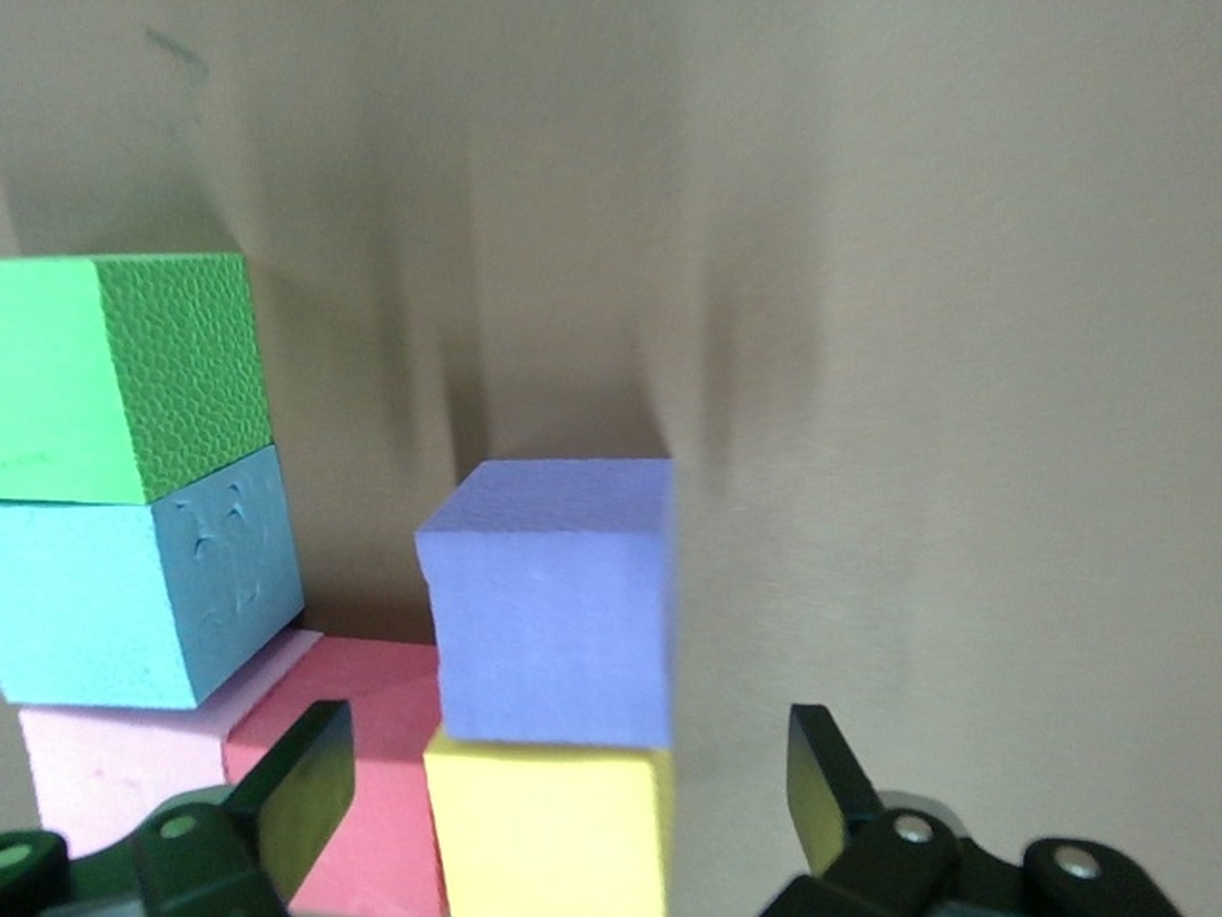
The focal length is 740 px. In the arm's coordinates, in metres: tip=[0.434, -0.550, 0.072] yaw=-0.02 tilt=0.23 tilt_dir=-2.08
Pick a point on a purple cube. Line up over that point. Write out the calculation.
Purple cube: pixel (550, 598)
Spot straight below the gripper: (584, 694)
Error right in the image ≈ -0.008 m
Error up in the image ≈ 0.026 m
Image right, in the arm's axes = (cos(yaw), sin(yaw)) = (cos(-0.02), sin(-0.02)) = (1.000, -0.020)
Image up, in the arm's axes = (-sin(yaw), cos(yaw)) = (0.020, 1.000)
Move = error right * image right + error up * image up = -0.008 * (1.000, -0.020) + 0.026 * (0.020, 1.000) = (-0.007, 0.026) m
Goal = tip + move = (0.434, -0.550) + (-0.007, 0.026) = (0.427, -0.524) m
Distance to move = sqrt((-0.007)^2 + 0.026^2) = 0.027 m
Already lined up (within 0.02 m)? 0.027 >= 0.02, so no
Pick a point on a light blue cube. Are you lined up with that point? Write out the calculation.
Light blue cube: pixel (144, 572)
Spot straight below the gripper: (584, 694)
Error right in the image ≈ -0.115 m
Error up in the image ≈ 0.028 m
Image right, in the arm's axes = (cos(yaw), sin(yaw)) = (cos(-0.02), sin(-0.02)) = (1.000, -0.020)
Image up, in the arm's axes = (-sin(yaw), cos(yaw)) = (0.020, 1.000)
Move = error right * image right + error up * image up = -0.115 * (1.000, -0.020) + 0.028 * (0.020, 1.000) = (-0.114, 0.030) m
Goal = tip + move = (0.434, -0.550) + (-0.114, 0.030) = (0.320, -0.520) m
Distance to move = sqrt((-0.114)^2 + 0.030^2) = 0.118 m
Lined up (within 0.02 m)? 0.118 >= 0.02, so no
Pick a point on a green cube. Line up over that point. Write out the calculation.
Green cube: pixel (125, 373)
Spot straight below the gripper: (584, 694)
Error right in the image ≈ -0.111 m
Error up in the image ≈ 0.080 m
Image right, in the arm's axes = (cos(yaw), sin(yaw)) = (cos(-0.02), sin(-0.02)) = (1.000, -0.020)
Image up, in the arm's axes = (-sin(yaw), cos(yaw)) = (0.020, 1.000)
Move = error right * image right + error up * image up = -0.111 * (1.000, -0.020) + 0.080 * (0.020, 1.000) = (-0.109, 0.082) m
Goal = tip + move = (0.434, -0.550) + (-0.109, 0.082) = (0.325, -0.468) m
Distance to move = sqrt((-0.109)^2 + 0.082^2) = 0.136 m
Already lined up (within 0.02 m)? 0.136 >= 0.02, so no
